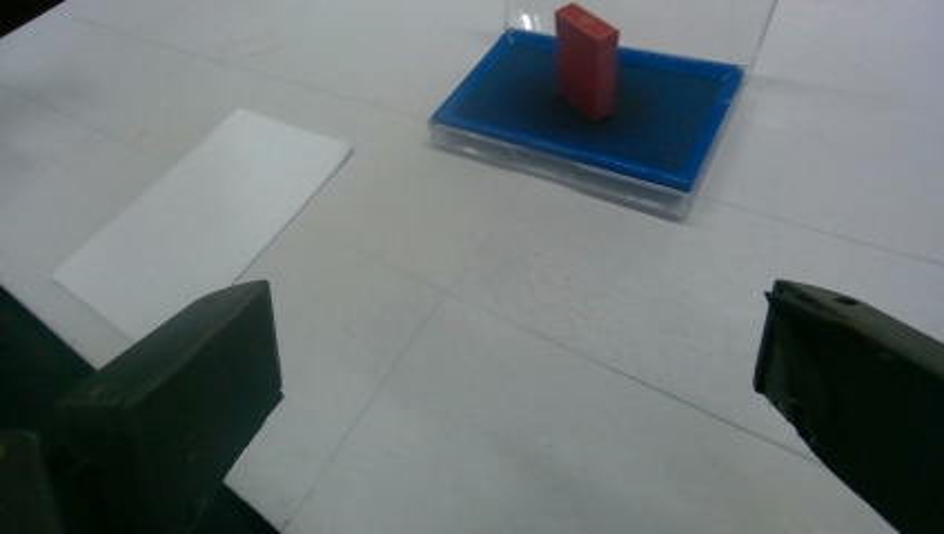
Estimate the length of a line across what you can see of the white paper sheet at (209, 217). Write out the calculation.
Real size ≈ 14.6 cm
Edges: (100, 315), (306, 132)
Size in the image = √((306 - 100)² + (315 - 132)²) = 276 px
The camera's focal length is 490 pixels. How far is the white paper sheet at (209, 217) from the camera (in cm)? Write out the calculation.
Distance = focal length · real size / size in the image = 490 · 14.6 / 276 = 25.9 cm
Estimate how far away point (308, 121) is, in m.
0.299
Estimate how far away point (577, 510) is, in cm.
15.5
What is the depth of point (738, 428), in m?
0.160
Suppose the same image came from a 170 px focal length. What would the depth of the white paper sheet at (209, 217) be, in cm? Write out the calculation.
Distance = focal length · real size / size in the image = 170 · 14.6 / 276 = 9.0 cm
